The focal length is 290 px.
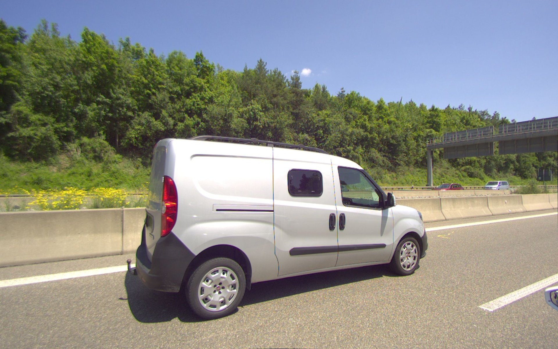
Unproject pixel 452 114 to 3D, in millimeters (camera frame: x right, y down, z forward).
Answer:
(43044, -14932, 71869)

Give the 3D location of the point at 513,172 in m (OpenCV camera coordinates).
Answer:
(61.70, -0.94, 75.83)

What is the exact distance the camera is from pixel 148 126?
108 feet

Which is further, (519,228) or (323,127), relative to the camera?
(323,127)

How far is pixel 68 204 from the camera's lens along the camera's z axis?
5.78 m

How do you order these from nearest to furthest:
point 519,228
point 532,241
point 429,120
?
point 532,241
point 519,228
point 429,120

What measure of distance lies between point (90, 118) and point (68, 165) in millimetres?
5685

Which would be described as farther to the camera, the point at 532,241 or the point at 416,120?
the point at 416,120

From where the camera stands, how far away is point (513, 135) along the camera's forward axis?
3743 cm

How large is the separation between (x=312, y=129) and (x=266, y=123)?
780 centimetres

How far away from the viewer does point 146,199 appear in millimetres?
2686

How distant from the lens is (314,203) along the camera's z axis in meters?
3.61

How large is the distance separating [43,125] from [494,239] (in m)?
34.5

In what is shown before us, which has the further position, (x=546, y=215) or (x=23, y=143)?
(x=23, y=143)

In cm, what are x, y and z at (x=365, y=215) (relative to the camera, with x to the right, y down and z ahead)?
(120, 53, 406)

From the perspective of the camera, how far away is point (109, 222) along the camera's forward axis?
5406mm

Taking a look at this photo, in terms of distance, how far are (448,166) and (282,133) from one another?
43050 millimetres

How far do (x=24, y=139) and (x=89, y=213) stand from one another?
29.6 meters

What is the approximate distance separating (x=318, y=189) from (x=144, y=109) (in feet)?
114

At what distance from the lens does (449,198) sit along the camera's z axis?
37.0 feet

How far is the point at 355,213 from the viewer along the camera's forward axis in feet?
12.9

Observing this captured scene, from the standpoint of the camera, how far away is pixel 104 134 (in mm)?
35027

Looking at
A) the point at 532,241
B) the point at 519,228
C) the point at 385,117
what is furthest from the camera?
the point at 385,117
